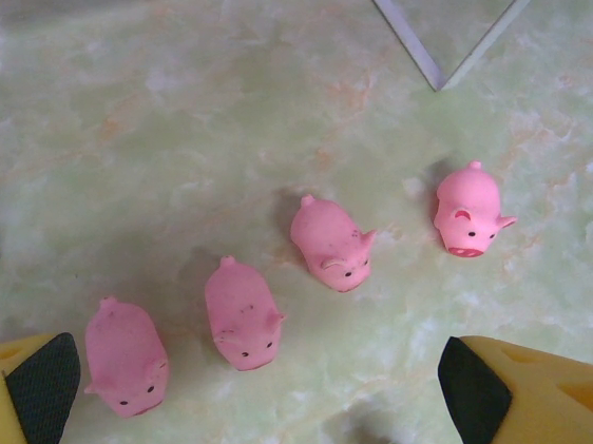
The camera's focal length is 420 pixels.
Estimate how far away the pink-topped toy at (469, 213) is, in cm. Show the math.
Real size: about 4.1 cm
Edges: (448, 176), (488, 245)
Size in pixels = sqrt((488 - 448)^2 + (245 - 176)^2) = 80 px
Depth = focal length * real size / size in pixels = 420 * 4.1 / 80 = 21.5 cm
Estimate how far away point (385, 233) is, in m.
0.228
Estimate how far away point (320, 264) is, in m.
0.196
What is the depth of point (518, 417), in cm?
7.1
